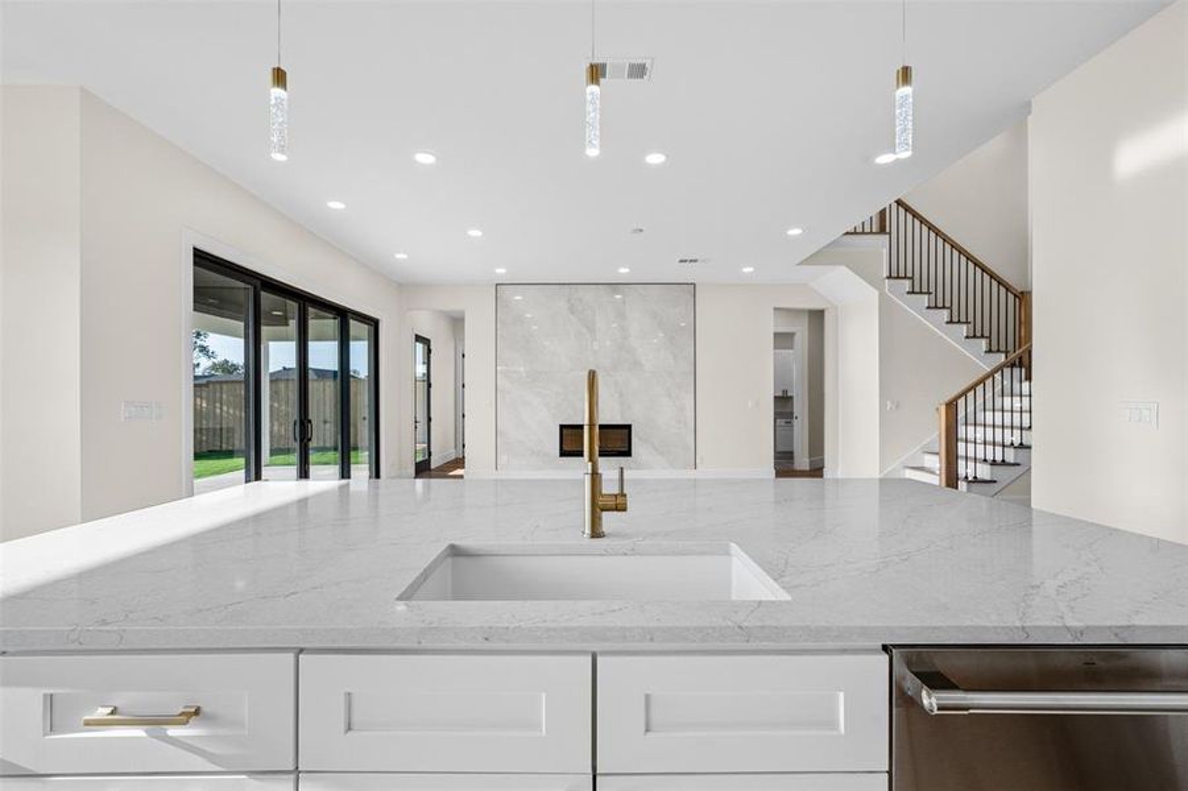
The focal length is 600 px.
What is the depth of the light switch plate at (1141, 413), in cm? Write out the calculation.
Endpoints: (1123, 412), (1159, 412)
Actual size: about 15.6 cm
Size in the image = 1159 - 1123 = 36 px
Distance from the camera = focal length * actual size / size in the image = 600 * 15.6 / 36 = 260.0 cm
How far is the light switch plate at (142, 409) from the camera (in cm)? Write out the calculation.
Endpoints: (121, 410), (163, 410)
Actual size: about 24.0 cm
Size in the image = 163 - 121 = 42 px
Distance from the camera = focal length * actual size / size in the image = 600 * 24.0 / 42 = 342.9 cm
